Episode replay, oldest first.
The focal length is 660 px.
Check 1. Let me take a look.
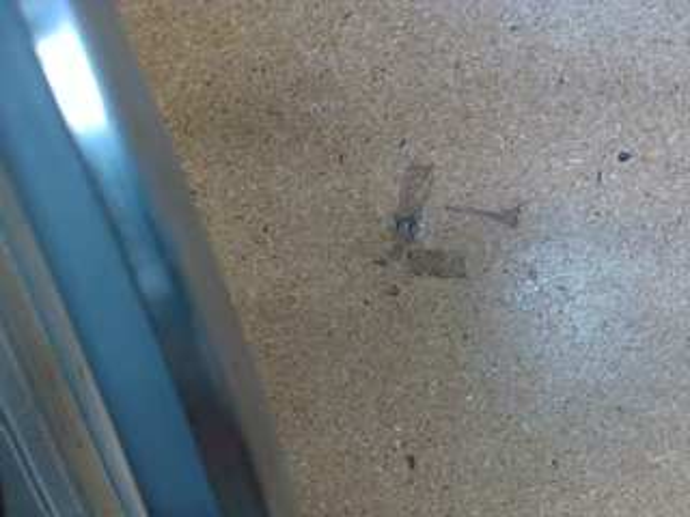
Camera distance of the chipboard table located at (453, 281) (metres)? 0.261
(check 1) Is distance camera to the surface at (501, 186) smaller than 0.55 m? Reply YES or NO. YES
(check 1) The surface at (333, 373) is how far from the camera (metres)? 0.282
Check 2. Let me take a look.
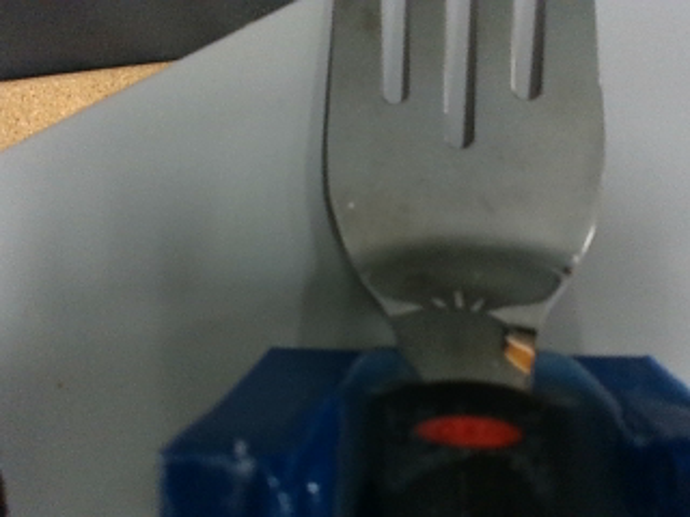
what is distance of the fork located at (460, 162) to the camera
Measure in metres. 0.099
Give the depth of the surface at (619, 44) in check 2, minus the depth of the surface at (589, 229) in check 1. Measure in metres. -0.140
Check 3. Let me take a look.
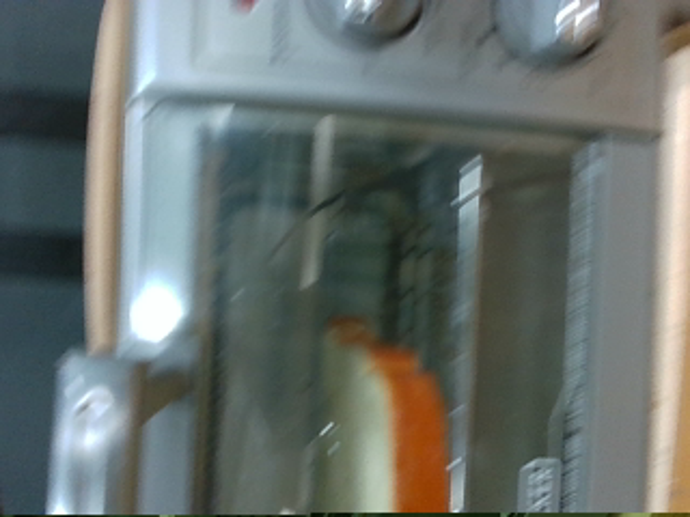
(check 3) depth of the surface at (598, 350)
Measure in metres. 0.229
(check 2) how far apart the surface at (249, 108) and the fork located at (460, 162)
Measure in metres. 0.037
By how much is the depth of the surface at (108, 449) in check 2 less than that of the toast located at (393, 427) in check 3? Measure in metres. 0.130
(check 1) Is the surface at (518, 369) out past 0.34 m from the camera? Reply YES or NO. NO
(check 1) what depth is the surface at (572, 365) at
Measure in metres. 0.259
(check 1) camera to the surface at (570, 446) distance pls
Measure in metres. 0.268
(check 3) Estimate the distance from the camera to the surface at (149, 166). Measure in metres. 0.216
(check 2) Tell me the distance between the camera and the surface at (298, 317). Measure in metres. 0.101
